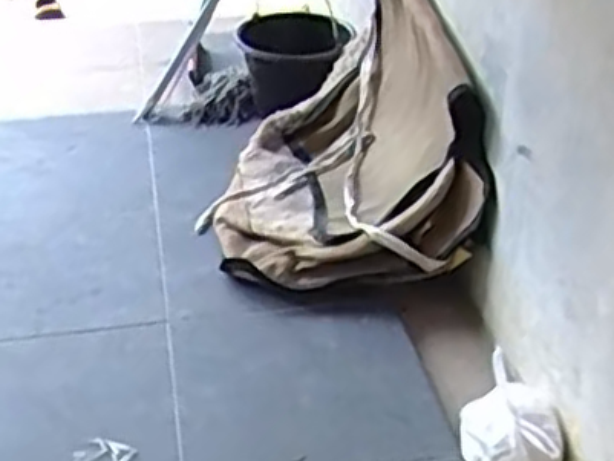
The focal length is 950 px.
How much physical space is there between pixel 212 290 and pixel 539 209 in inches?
22.90

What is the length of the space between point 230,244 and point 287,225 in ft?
0.35

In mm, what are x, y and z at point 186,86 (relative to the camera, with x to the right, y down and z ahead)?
(-276, -327, 2181)

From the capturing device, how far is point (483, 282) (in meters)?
1.50

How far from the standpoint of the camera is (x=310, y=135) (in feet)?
6.04

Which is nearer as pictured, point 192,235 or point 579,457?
point 579,457

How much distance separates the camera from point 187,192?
1889 mm

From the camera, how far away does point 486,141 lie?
143.4 cm

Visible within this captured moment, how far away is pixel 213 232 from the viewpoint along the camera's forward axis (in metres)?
1.74

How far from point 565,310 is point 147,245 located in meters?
0.81

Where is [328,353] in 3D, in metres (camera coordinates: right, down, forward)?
(0.033, 0.191, 1.476)

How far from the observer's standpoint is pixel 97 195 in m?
1.94

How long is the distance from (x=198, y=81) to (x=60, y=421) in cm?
100.4

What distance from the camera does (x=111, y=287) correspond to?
1662mm

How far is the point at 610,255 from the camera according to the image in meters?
1.15

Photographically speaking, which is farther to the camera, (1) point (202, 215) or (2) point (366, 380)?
(1) point (202, 215)

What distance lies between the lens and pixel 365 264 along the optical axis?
1.52 meters

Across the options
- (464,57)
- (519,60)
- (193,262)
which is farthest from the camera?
(193,262)

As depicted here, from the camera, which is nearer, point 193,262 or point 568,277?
point 568,277

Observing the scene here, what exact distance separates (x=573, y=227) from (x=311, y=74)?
876 mm

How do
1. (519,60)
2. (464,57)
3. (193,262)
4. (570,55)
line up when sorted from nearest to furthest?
(570,55) < (519,60) < (464,57) < (193,262)

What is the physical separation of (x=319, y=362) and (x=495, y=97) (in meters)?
0.47

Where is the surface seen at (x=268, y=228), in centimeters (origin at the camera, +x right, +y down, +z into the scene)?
(-6.9, -0.3, 170.6)
